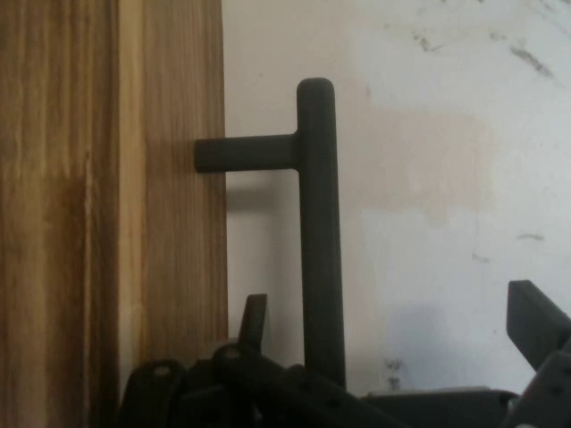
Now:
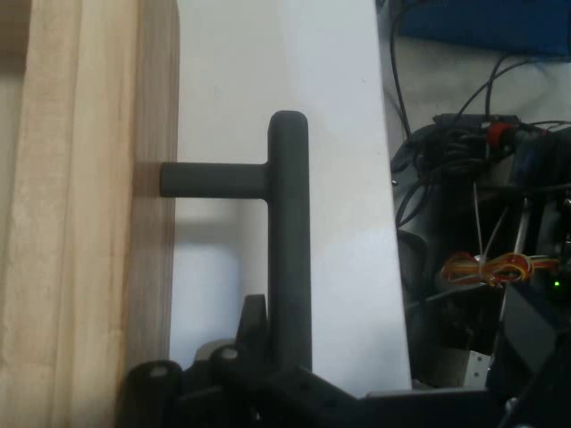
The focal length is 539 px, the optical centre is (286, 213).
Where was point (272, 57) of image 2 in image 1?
out of view
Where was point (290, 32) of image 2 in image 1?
out of view
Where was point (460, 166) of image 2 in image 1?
out of view
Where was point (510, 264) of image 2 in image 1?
out of view
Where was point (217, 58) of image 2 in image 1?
out of view
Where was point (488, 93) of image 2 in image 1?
out of view
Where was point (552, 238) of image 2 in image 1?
out of view
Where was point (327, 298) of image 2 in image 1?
out of view
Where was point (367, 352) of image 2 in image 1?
out of view
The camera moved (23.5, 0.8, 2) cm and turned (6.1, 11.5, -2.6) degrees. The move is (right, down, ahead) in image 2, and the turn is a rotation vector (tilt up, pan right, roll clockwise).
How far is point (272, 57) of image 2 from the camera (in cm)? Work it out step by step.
Match in image 1: out of view, so can't triangulate
Depth by eye: about 28.7 cm
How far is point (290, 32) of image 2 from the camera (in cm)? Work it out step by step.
Match in image 1: out of view, so can't triangulate
Depth by eye: about 29.0 cm
